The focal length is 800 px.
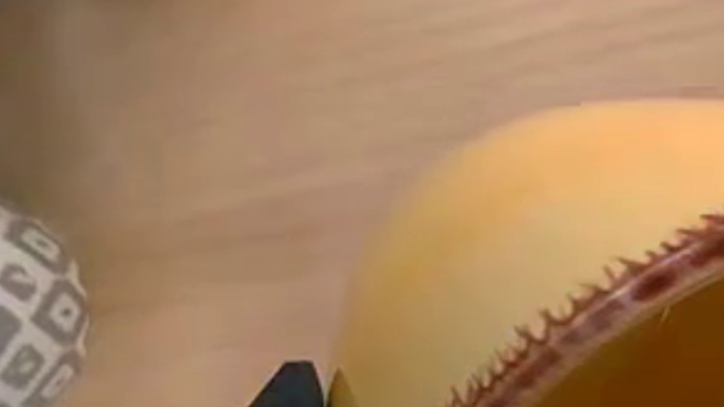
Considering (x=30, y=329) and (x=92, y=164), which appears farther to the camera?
(x=92, y=164)

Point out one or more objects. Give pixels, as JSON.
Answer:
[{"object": "yellow mug", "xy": [680, 299]}]

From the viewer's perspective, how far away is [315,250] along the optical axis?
208 mm

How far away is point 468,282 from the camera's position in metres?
0.081

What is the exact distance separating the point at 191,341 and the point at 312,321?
0.109 ft

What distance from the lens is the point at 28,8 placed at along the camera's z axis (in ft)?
0.718

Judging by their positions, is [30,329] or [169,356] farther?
[169,356]

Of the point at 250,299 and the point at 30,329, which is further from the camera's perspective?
the point at 250,299

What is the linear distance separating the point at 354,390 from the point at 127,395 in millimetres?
142

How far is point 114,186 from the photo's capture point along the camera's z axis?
0.702ft

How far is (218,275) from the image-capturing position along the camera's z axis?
20.9 centimetres

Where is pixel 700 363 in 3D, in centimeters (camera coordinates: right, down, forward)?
(5.2, 2.5, 12.8)

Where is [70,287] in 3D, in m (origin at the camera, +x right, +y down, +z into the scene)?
(-0.074, 0.021, 0.196)

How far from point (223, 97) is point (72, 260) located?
59mm

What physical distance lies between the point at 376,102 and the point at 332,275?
0.151ft

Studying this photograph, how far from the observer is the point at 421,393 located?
0.073m

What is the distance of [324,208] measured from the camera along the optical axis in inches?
8.23

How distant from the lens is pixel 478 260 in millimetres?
83
